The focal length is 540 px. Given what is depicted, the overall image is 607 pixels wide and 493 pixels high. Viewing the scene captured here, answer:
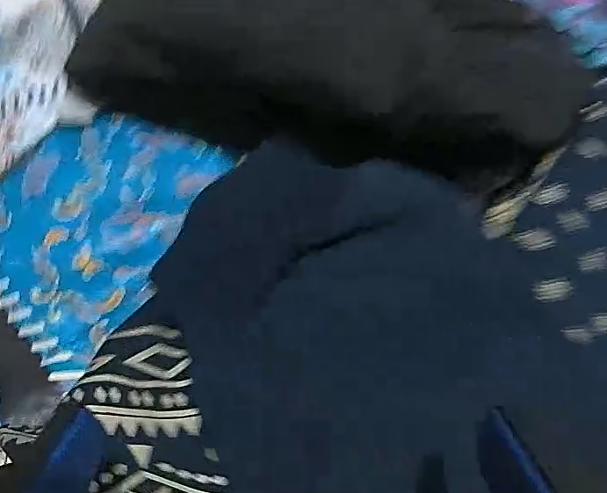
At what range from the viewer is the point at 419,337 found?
0.548 ft

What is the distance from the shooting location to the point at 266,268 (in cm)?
18.2

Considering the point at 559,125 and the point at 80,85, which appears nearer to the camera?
the point at 559,125

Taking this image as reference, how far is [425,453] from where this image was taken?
15.5cm

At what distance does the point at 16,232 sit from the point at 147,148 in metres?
0.09

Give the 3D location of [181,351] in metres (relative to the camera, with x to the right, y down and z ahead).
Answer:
(-0.044, 0.038, 0.190)

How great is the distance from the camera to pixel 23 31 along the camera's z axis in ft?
0.96

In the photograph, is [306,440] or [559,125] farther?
[559,125]

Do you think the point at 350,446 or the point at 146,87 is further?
the point at 146,87

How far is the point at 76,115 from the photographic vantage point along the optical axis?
0.985ft

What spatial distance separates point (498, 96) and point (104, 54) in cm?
20.8

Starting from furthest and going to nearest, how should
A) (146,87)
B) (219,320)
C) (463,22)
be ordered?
(463,22), (146,87), (219,320)

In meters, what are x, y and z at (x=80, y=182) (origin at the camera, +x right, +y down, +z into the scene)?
(-0.119, -0.035, 0.272)

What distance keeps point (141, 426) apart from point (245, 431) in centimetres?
3.5

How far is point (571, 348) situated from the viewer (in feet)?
0.57

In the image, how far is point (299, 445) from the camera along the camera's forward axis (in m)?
0.17

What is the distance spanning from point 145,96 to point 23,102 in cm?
8.3

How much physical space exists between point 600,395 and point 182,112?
9.59 inches

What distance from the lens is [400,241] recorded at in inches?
6.80

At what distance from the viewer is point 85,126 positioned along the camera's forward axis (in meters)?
0.30

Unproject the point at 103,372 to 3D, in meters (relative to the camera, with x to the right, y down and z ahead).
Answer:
(-0.070, 0.043, 0.176)

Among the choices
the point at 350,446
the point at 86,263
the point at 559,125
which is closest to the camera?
the point at 350,446

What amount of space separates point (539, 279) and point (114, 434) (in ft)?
0.52
